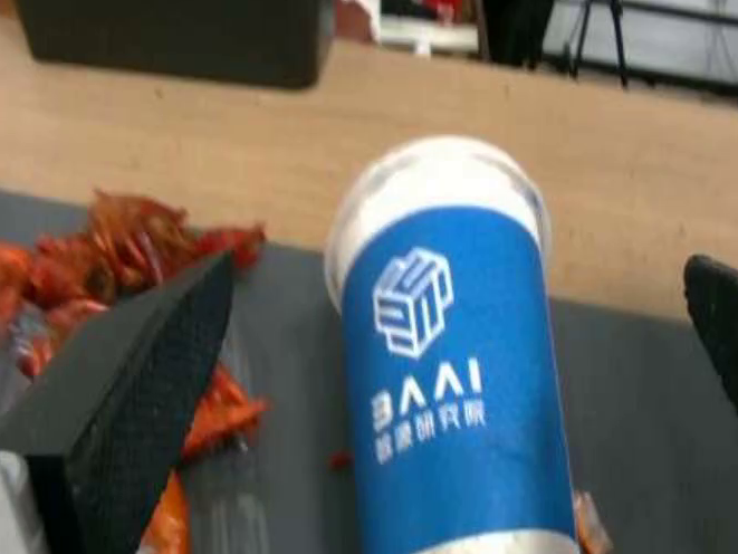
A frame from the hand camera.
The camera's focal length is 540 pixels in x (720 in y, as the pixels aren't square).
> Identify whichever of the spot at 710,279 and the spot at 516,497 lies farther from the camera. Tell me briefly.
The spot at 516,497.
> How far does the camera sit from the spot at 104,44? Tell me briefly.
Roughly 0.419 m.
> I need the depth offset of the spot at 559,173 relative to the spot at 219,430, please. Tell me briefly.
Something like 0.156 m.
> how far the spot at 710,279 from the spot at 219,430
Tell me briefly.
About 0.168 m.
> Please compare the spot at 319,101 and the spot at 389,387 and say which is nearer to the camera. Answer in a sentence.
That's the spot at 389,387.
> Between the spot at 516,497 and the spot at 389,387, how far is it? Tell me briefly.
Straight line: 0.045 m.
